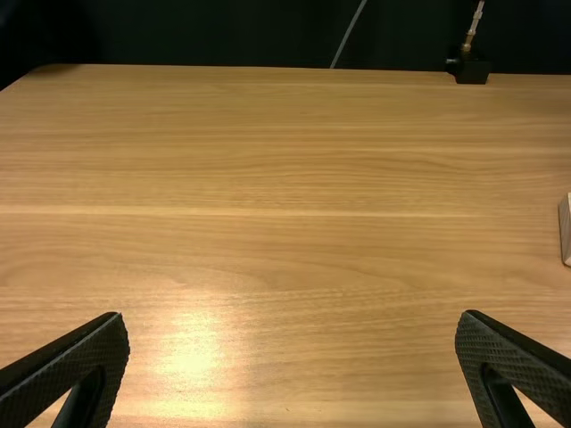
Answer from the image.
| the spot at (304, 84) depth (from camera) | 524 mm |
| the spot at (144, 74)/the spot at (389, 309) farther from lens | the spot at (144, 74) |
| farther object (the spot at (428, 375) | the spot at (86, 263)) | the spot at (86, 263) |
